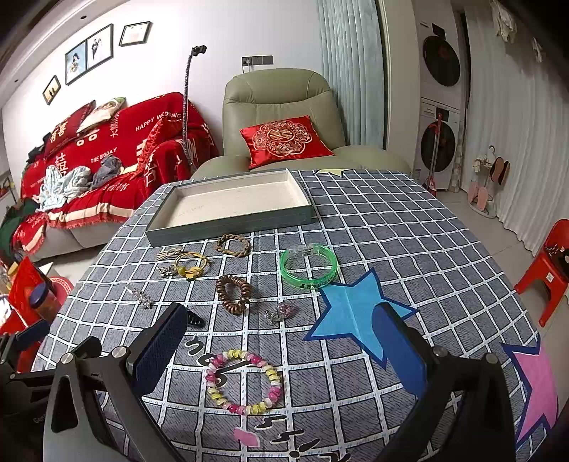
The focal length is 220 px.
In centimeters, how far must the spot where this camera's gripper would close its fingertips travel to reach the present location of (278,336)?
9.9

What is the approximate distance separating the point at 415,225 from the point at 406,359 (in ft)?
1.172

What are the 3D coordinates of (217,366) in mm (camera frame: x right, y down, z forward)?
(-58, 118, 179)

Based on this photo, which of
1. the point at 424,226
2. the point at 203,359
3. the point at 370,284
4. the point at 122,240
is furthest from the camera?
the point at 122,240

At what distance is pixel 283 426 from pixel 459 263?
0.329 m

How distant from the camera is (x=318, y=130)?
1222 mm

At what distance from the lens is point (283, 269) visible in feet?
0.904

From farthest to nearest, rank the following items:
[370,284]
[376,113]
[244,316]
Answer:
[376,113]
[370,284]
[244,316]

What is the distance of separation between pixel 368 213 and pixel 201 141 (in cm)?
135.3

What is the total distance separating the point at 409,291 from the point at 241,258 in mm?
233

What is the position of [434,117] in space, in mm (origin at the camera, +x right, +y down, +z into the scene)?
(1303, -1046, 1256)

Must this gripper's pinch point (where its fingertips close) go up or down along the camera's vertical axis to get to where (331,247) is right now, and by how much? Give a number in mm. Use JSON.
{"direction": "up", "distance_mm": 29}

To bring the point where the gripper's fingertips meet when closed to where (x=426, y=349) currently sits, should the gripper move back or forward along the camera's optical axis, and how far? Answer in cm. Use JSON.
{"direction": "back", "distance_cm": 6.9}

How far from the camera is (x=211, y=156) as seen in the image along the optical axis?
4.981 ft

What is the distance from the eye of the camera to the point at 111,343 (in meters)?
0.191

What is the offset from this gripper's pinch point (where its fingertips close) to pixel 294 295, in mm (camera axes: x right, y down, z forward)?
(18, 25, 120)

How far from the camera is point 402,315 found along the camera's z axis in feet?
0.690

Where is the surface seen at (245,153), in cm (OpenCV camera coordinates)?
(-19.2, -52.4, 120.1)

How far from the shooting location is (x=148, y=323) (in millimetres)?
220

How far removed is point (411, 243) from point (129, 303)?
1.424 feet

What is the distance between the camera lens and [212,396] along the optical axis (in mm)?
154

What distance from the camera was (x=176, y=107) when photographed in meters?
1.283

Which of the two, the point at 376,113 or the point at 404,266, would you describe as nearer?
the point at 404,266

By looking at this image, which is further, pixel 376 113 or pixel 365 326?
pixel 376 113

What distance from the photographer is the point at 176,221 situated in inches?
16.08

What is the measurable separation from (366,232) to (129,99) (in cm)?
216.6

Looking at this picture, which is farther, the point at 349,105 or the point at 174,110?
the point at 174,110
